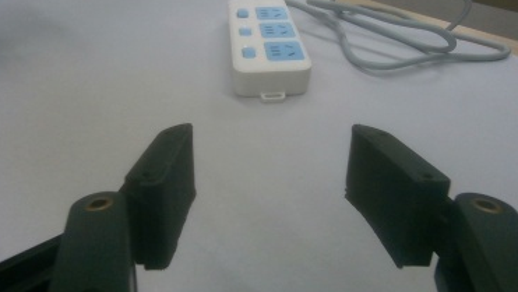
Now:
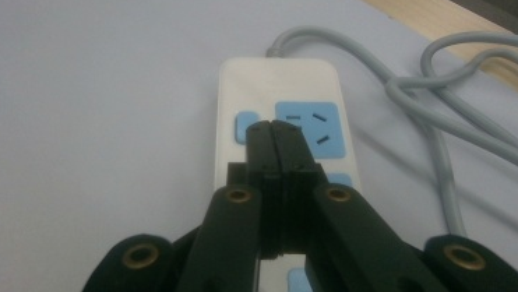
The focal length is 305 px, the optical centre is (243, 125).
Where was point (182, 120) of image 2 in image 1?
[209, 30]
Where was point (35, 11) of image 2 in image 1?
[124, 1]
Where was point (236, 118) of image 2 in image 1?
[237, 11]
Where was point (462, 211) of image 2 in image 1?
[351, 50]
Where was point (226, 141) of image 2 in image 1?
[234, 17]
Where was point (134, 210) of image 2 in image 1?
[191, 54]
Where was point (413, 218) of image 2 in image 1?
[327, 52]
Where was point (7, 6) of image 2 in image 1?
[108, 0]
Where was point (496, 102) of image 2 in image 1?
[371, 19]
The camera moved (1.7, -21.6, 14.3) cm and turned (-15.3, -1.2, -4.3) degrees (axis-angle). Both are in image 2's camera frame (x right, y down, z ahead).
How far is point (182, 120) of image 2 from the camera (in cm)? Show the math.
Match in image 1: (209, 30)
Lens distortion: small
Without the rotation = (209, 30) rotated by (15.3, 1.2, 4.3) degrees = (223, -72)
Parallax in y = -72 - 120 = -192 px
Pixels from centre = -72 - 125 = -197 px
Depth = (focal length × move down - pixels from centre × move ahead) / parallax = (305 × (-21.6) - (-197) × 14.3) / (-192) = (-6588 - (-2817.1)) / (-192) = -3770.9 / (-192) = 19.6 cm
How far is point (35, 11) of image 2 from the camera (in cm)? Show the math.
Match in image 1: (124, 1)
Lens distortion: small
Without the rotation = (124, 1) rotated by (15.3, 1.2, 4.3) degrees = (126, -117)
Parallax in y = -117 - 11 = -128 px
Pixels from centre = -117 - 125 = -242 px
Depth = (focal length × move down - pixels from centre × move ahead) / parallax = (305 × (-21.6) - (-242) × 14.3) / (-128) = (-6588 - (-3460.6)) / (-128) = -3127.4 / (-128) = 24.4 cm
